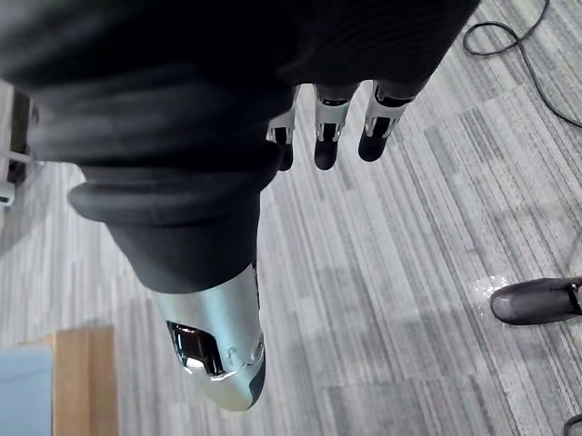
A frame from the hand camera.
- distance camera to point (522, 202): 54 centimetres
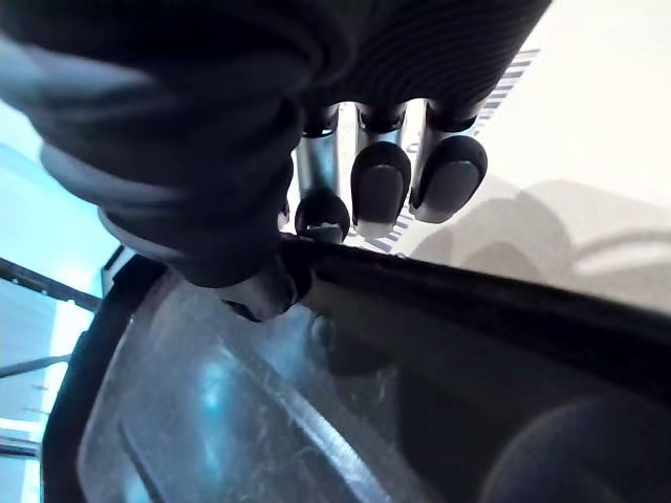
- distance camera to point (438, 60): 6 centimetres
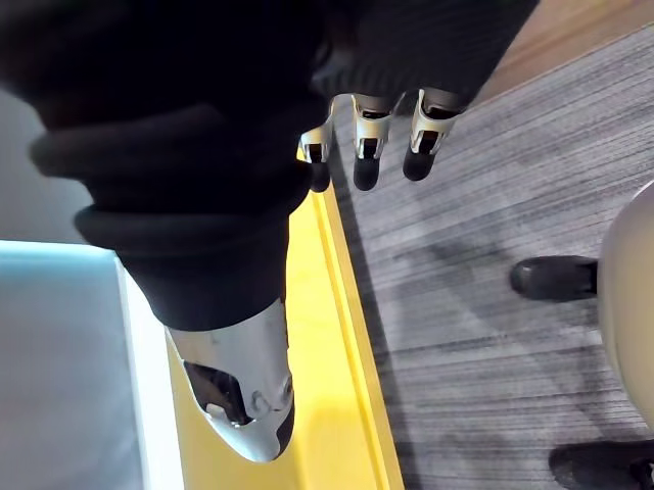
- distance camera to point (599, 81): 49 centimetres
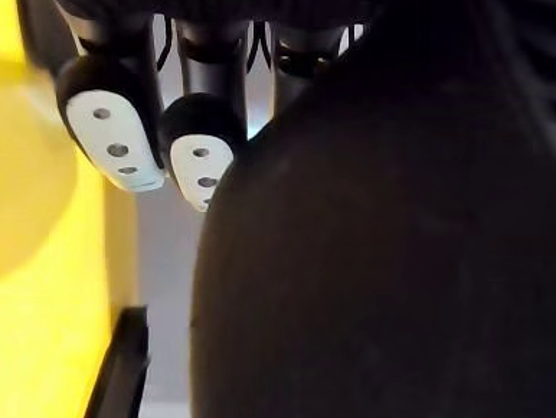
- distance camera to point (464, 0): 7 centimetres
